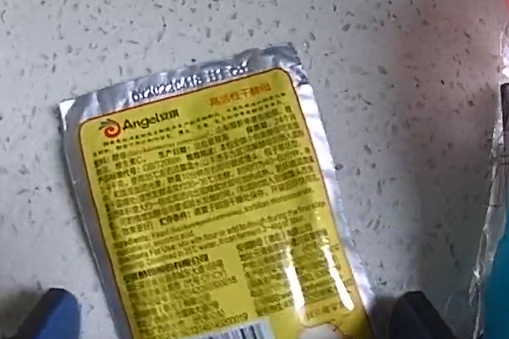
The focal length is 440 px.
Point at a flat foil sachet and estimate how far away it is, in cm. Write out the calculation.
Position in the image: (217, 237)
Opposite edges: (100, 276), (340, 205)
Apparent size = √((340 - 100)² + (276 - 205)²) = 250 px
True size ≈ 6.9 cm
Distance = focal length · true size / apparent size = 440 · 6.9 / 250 = 12.1 cm
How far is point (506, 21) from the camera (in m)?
0.132
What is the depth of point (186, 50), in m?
0.128
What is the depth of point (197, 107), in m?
0.124
